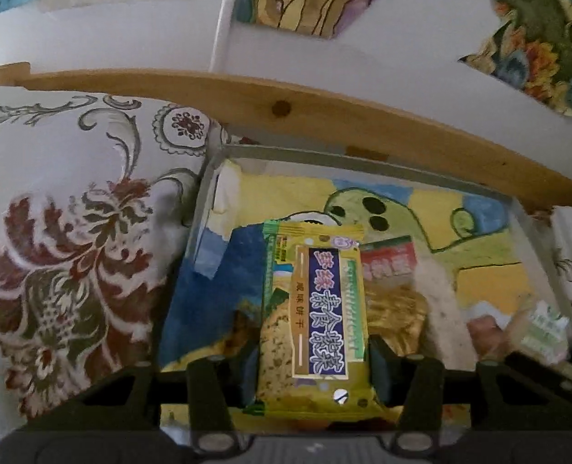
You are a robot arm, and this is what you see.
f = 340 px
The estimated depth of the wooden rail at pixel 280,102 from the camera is 333 mm.
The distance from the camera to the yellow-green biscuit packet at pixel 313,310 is 133 mm.
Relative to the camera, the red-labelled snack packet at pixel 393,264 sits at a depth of 244 mm.
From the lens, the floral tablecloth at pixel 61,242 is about 198 mm away.
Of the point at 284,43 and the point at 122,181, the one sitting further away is the point at 284,43.
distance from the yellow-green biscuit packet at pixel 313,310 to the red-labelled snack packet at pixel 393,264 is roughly 131 mm
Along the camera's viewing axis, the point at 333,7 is 330 mm out.
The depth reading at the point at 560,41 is 301 mm.
